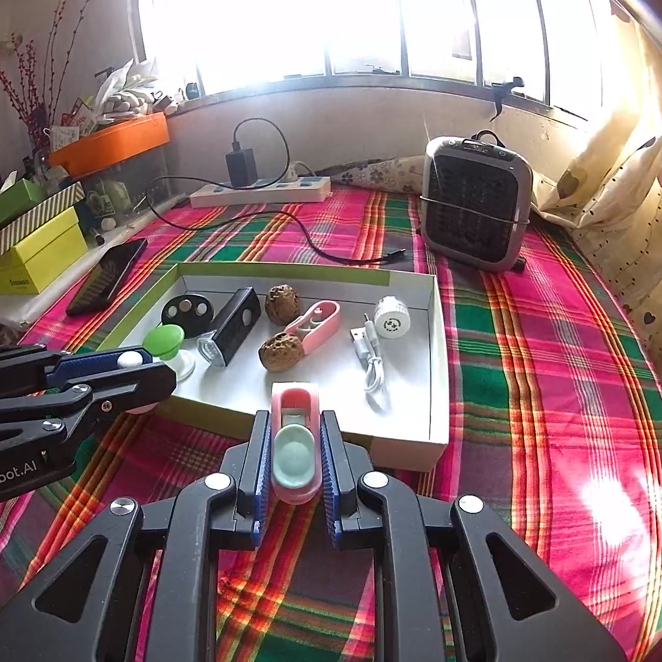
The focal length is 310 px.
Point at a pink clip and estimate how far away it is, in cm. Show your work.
Position in the image: (312, 332)
Edges: (306, 311), (328, 338)
Size in the image = sqrt((328 - 306)^2 + (338 - 311)^2) = 35 px
Actual size: about 2.6 cm
Distance from the camera = focal length * actual size / size in the image = 310 * 2.6 / 35 = 23.0 cm
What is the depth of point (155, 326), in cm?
27.0
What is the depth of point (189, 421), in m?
0.187
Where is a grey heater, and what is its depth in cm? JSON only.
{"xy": [476, 200], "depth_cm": 24.4}
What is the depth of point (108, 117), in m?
0.393
